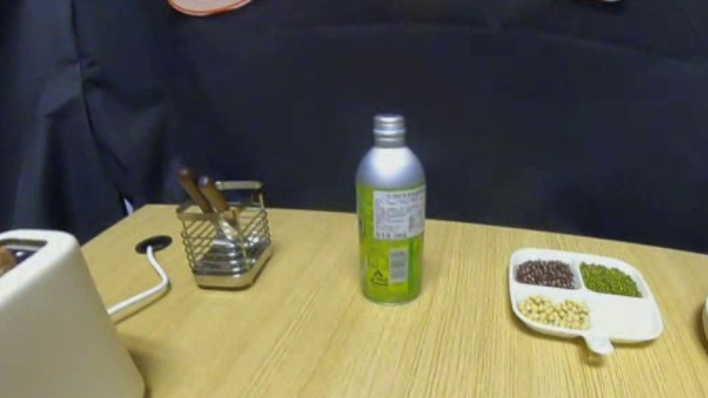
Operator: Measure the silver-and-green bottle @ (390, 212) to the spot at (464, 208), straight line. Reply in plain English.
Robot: The segment joining the silver-and-green bottle @ (390, 212) and the spot at (464, 208) has a length of 0.332 metres.
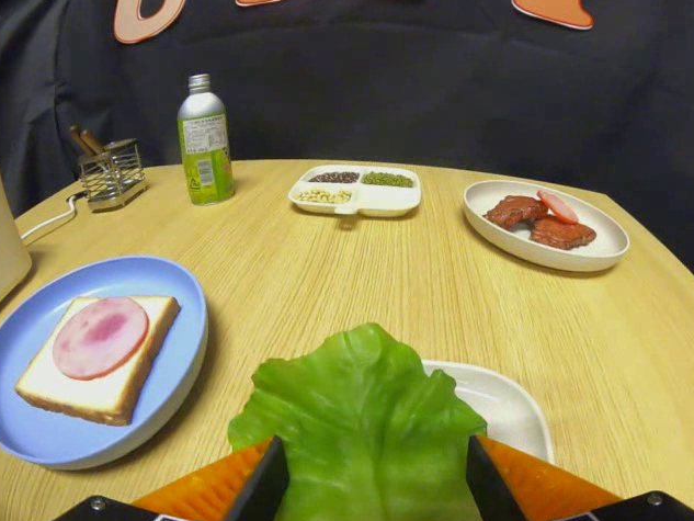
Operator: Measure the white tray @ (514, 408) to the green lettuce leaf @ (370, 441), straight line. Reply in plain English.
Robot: The segment joining the white tray @ (514, 408) and the green lettuce leaf @ (370, 441) has a length of 0.096 metres.
